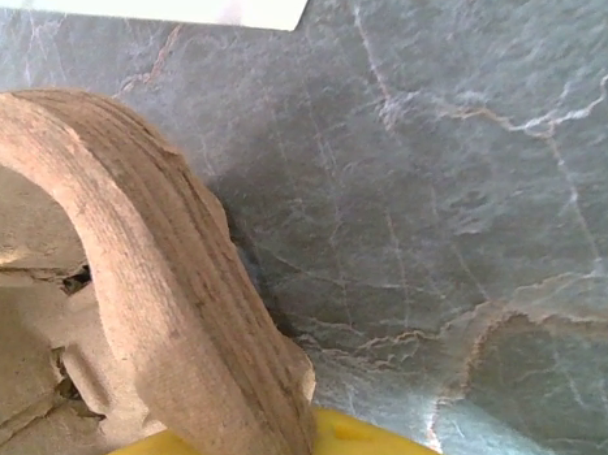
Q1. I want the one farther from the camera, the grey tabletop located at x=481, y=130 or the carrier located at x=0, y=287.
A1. The carrier.

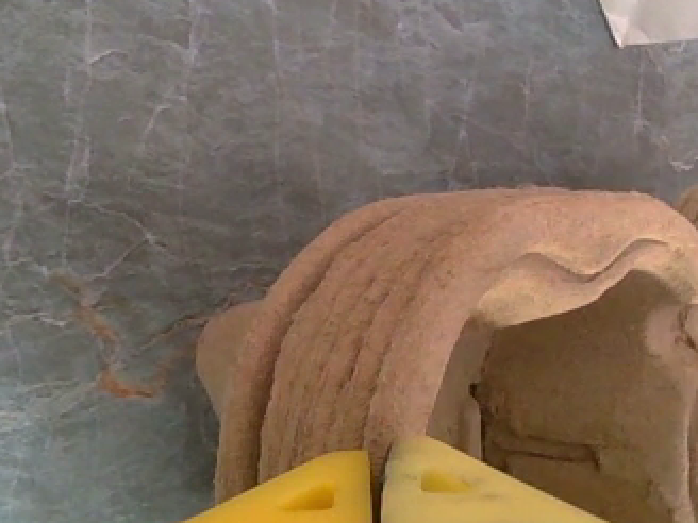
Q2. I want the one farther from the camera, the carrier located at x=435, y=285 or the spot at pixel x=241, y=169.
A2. The spot at pixel x=241, y=169.

